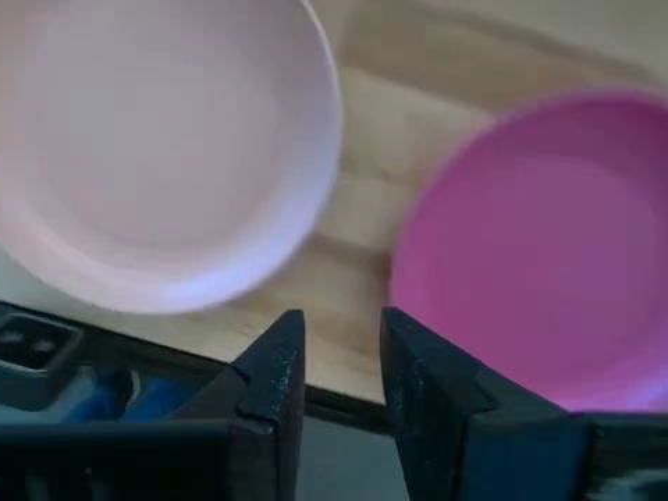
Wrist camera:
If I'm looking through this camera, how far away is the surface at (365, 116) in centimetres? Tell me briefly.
Maybe 24.5 cm.
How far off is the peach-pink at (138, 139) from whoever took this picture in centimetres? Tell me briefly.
Maybe 23.8 cm.
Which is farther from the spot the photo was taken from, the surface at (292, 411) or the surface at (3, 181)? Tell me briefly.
The surface at (3, 181) is further away.
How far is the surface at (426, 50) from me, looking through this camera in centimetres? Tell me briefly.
It's about 23.8 cm away.
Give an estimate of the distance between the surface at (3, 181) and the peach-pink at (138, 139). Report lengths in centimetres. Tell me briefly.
I'd say 7.8 cm.
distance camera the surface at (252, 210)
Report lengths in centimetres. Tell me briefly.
Approximately 25.2 cm.
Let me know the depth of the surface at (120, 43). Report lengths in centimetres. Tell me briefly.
The camera is 22.5 cm from the surface at (120, 43).
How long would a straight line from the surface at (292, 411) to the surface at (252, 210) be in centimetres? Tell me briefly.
~19.0 cm
